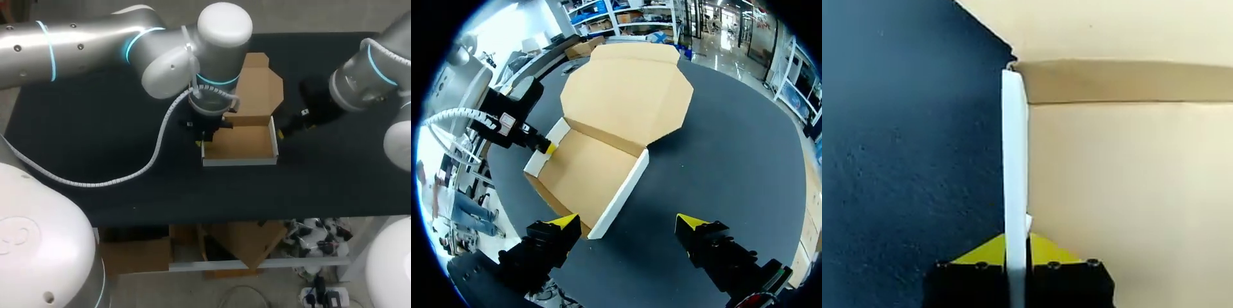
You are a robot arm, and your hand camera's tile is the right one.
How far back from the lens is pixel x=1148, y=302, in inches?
4.1

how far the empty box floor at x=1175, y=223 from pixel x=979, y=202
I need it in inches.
3.3

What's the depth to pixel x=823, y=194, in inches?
4.7

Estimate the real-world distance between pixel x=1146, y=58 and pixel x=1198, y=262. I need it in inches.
3.6

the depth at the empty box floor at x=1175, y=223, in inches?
4.1

